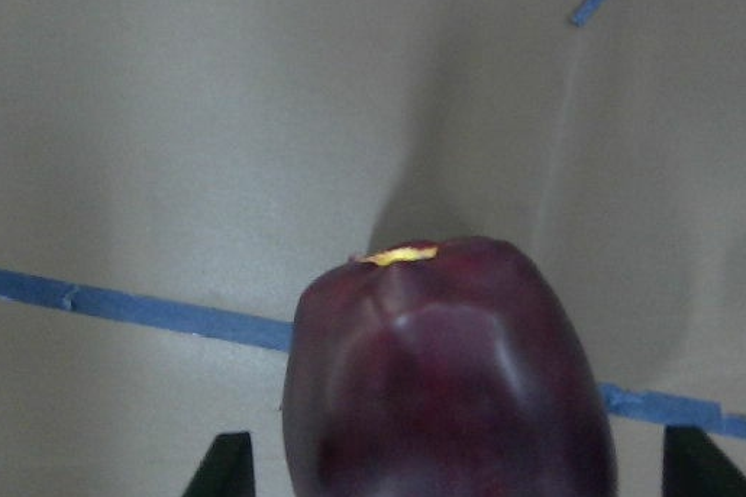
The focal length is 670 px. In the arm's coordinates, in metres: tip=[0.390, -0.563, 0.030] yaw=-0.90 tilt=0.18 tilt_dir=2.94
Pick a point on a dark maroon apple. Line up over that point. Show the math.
Dark maroon apple: at (445, 419)
Where the gripper would land: (453, 444)
Error right in the picture ≈ 0.001 m
Error up in the picture ≈ 0.025 m
Picture right, in the arm's axes = (cos(yaw), sin(yaw)) = (cos(-0.90), sin(-0.90)) = (0.622, -0.783)
Picture up, in the arm's axes = (-sin(yaw), cos(yaw)) = (0.783, 0.622)
Move = error right × picture right + error up × picture up = 0.001 × (0.622, -0.783) + 0.025 × (0.783, 0.622) = (0.020, 0.015) m
New position = tip + move = (0.390, -0.563) + (0.020, 0.015) = (0.410, -0.548) m
Length of the move = √(0.020² + 0.015²) = 0.025 m
Lined up before moving (within 0.02 m)? 0.025 ≥ 0.02, so no
